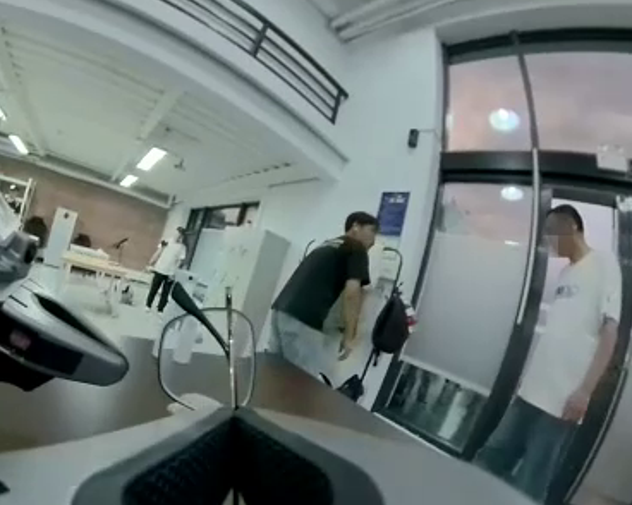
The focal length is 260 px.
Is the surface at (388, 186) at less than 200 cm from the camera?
nope
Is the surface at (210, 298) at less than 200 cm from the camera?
nope
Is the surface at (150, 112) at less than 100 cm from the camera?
nope
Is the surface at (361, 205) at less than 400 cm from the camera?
yep
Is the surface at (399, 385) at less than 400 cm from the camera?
yep
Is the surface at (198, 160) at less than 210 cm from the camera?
nope
